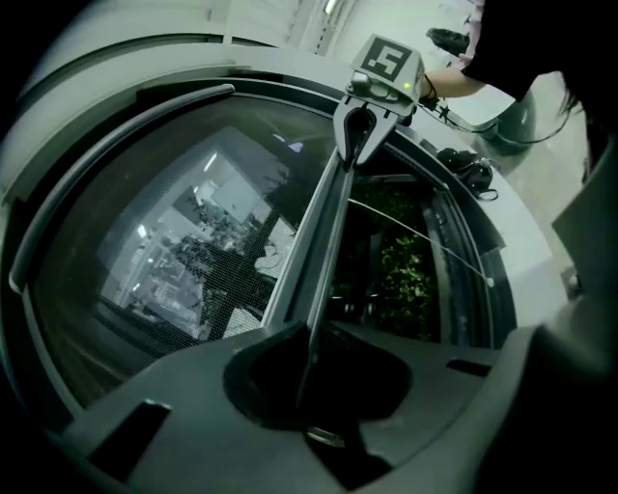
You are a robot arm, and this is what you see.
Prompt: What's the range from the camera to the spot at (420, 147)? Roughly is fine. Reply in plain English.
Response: It's roughly 35 cm from the lens.

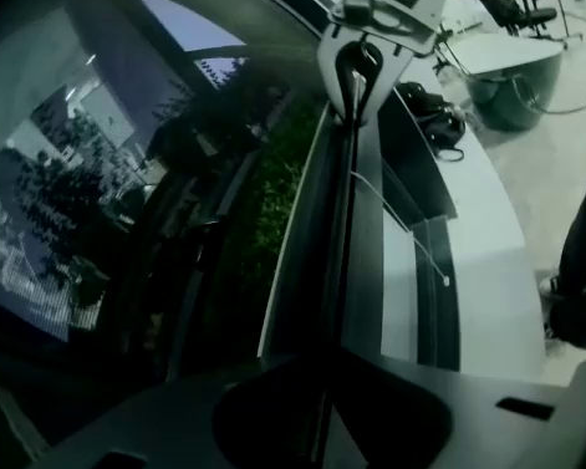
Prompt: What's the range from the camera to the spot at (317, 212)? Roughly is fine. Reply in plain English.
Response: It's roughly 14 cm from the lens.

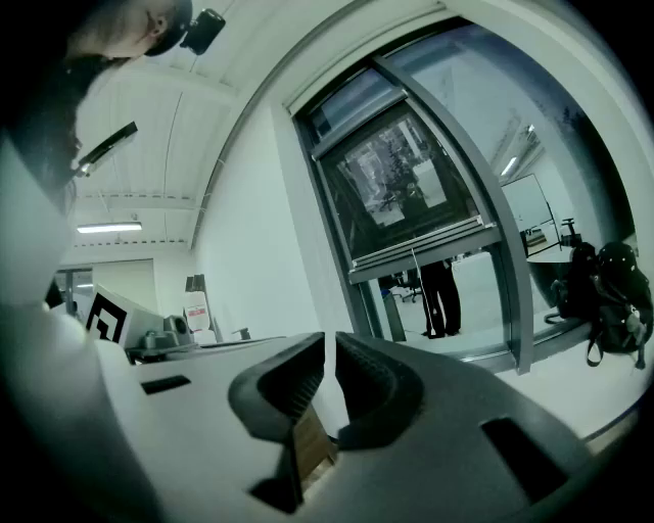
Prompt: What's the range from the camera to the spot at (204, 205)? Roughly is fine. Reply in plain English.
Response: It's roughly 201 cm from the lens.

